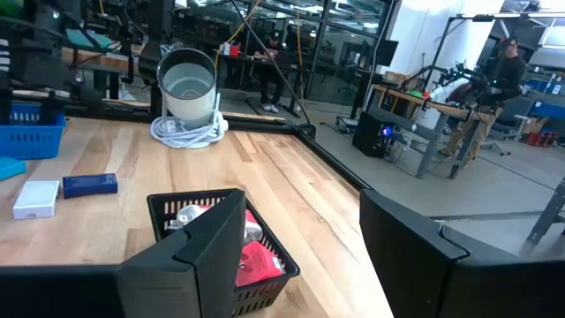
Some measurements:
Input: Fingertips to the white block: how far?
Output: 14.2 in
